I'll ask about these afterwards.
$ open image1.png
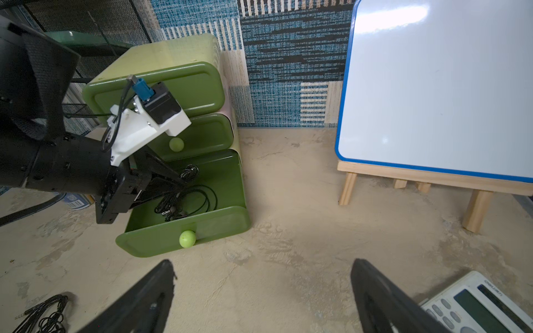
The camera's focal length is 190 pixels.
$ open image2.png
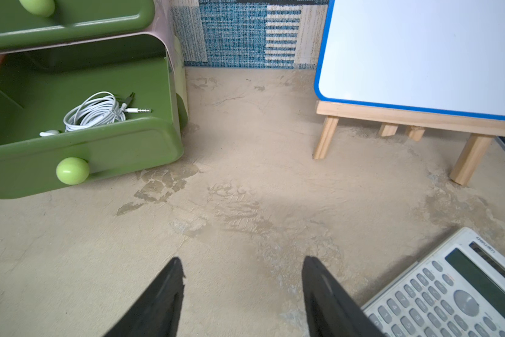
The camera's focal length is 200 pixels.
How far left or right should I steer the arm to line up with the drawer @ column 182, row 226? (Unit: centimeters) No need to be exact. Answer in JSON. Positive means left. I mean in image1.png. {"left_cm": 13}
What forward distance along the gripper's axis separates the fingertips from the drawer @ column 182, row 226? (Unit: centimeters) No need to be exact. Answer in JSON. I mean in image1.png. {"value_cm": 15}
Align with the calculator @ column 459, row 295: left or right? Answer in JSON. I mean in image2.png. {"value": "right"}
